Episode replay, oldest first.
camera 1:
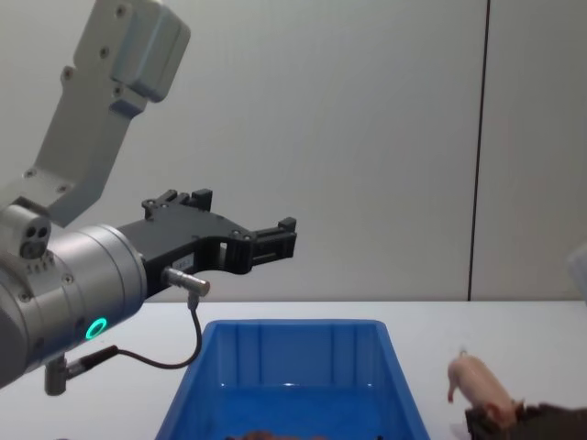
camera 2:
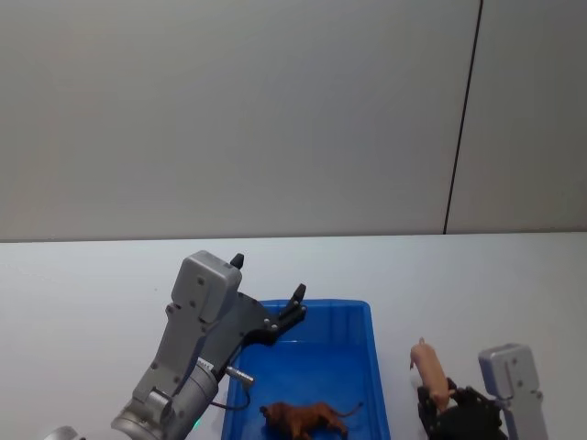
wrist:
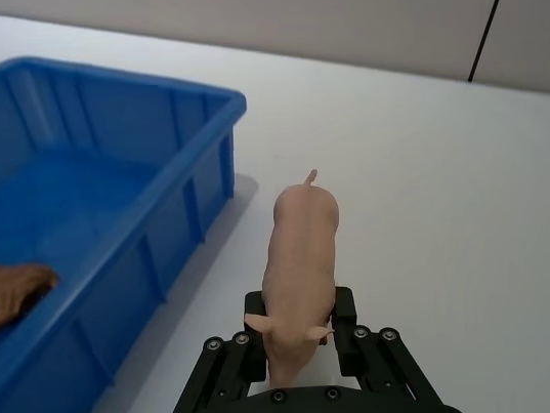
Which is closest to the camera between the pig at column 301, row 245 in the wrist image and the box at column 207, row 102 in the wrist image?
pig
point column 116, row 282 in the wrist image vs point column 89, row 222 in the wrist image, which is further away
point column 89, row 222 in the wrist image
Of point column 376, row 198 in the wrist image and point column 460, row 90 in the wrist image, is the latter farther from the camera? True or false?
True.
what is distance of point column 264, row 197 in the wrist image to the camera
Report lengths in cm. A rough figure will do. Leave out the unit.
30
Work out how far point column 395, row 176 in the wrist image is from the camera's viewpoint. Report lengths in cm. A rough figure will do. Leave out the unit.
32
